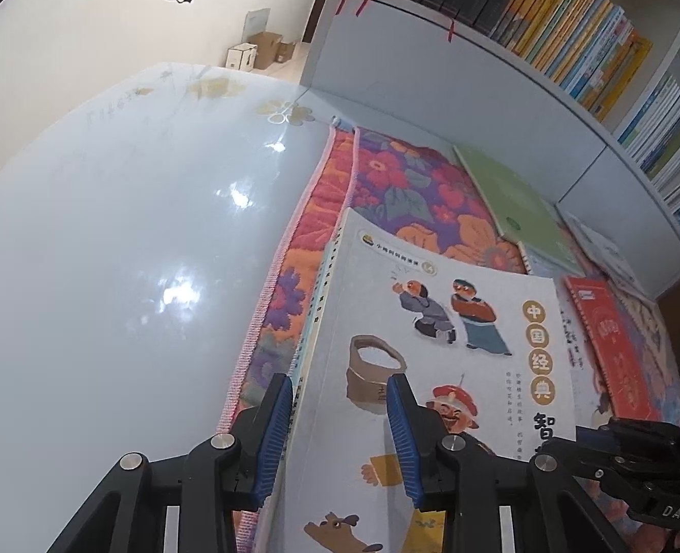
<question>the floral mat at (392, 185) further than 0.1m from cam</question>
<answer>yes</answer>
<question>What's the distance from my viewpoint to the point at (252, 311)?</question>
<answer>approx. 0.176m</answer>
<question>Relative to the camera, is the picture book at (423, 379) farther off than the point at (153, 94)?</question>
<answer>no</answer>
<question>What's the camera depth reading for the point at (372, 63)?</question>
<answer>approx. 0.380m</answer>
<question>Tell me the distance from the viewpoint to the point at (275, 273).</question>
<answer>approx. 0.195m</answer>
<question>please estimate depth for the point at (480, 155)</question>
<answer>approx. 0.442m</answer>
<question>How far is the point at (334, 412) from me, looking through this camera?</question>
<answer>approx. 0.120m</answer>
